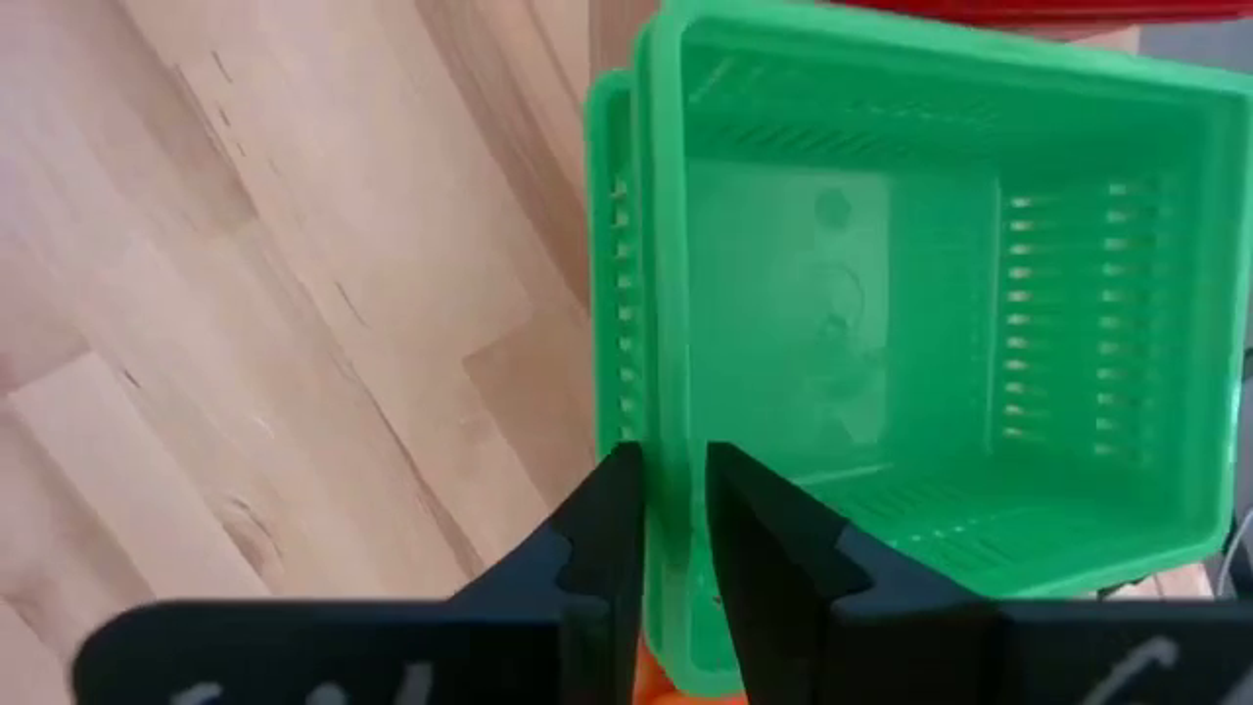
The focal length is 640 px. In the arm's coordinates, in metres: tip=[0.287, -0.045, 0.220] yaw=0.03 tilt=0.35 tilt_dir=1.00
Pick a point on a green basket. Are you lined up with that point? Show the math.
Green basket: at (921, 312)
Spot straight below the gripper: (669, 452)
Offset right in the picture ≈ 0.108 m
Offset up in the picture ≈ 0.026 m
Picture right, in the arm's axes = (cos(yaw), sin(yaw)) = (cos(0.03), sin(0.03)) = (1.000, 0.030)
Picture up, in the arm's axes = (-sin(yaw), cos(yaw)) = (-0.030, 1.000)
Move = offset right × picture right + offset up × picture up = 0.108 × (1.000, 0.030) + 0.026 × (-0.030, 1.000) = (0.107, 0.029) m
New position = tip + move = (0.287, -0.045) + (0.107, 0.029) = (0.394, -0.016) m
Distance to move = √(0.107² + 0.029²) = 0.111 m
Lined up (within 0.02 m)? 0.111 ≥ 0.02, so no
